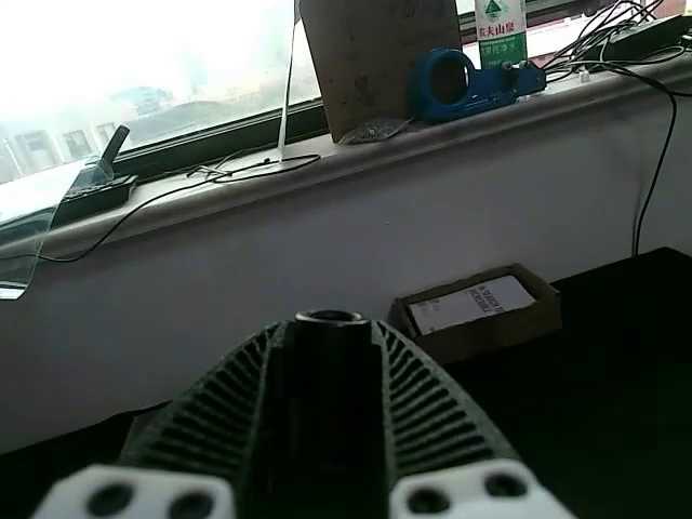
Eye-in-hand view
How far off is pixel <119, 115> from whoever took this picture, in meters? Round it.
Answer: 0.86 m.
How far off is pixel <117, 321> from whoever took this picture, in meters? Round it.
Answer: 0.61 m.
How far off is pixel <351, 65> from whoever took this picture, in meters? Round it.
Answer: 0.59 m.
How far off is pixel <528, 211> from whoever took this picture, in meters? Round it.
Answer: 0.66 m.
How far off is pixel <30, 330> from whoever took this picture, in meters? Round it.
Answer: 0.60 m.
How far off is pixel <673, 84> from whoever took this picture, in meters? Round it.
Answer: 0.63 m.
